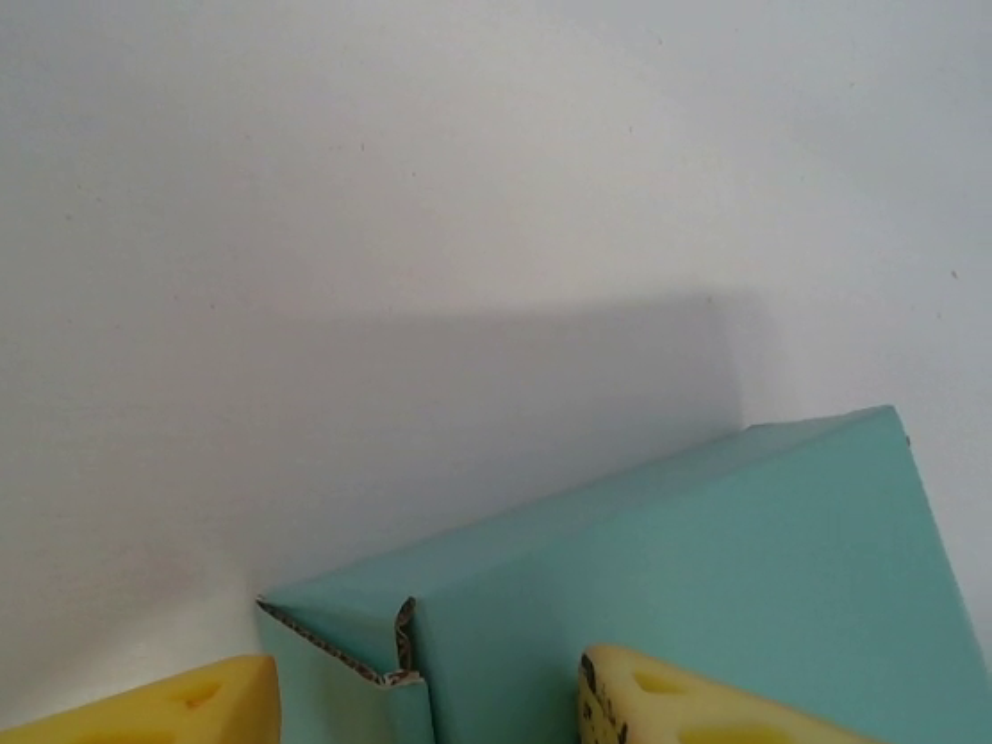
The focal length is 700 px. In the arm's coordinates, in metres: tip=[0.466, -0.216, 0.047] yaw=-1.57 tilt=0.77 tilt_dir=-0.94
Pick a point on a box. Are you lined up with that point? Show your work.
Box: pixel (771, 561)
Going straight down, the gripper lands at: (429, 687)
Offset right in the picture ≈ 0.070 m
Offset up in the picture ≈ 0.010 m
Picture right, in the arm's axes = (cos(yaw), sin(yaw)) = (cos(-1.57), sin(-1.57)) = (0.001, -1.000)
Picture up, in the arm's axes = (-sin(yaw), cos(yaw)) = (1.000, 0.001)
Move = offset right × picture right + offset up × picture up = 0.070 × (0.001, -1.000) + 0.010 × (1.000, 0.001) = (0.010, -0.070) m
Target = tip + move = (0.466, -0.216) + (0.010, -0.070) = (0.476, -0.286) m
Distance to move = √(0.010² + (-0.070)²) = 0.071 m
Lined up (within 0.02 m)? 0.071 ≥ 0.02, so no
